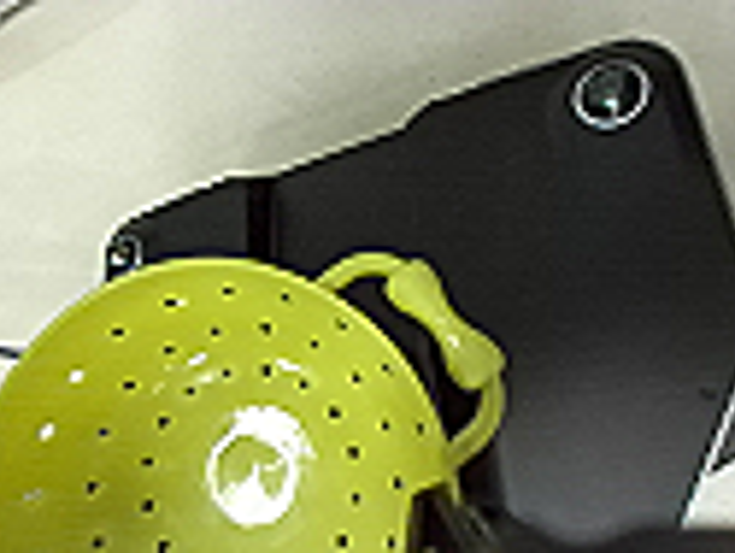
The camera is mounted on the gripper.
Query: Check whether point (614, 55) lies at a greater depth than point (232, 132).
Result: No
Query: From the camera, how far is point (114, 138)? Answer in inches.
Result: About 42.8 inches
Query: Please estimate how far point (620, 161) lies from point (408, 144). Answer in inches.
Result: About 6.9 inches
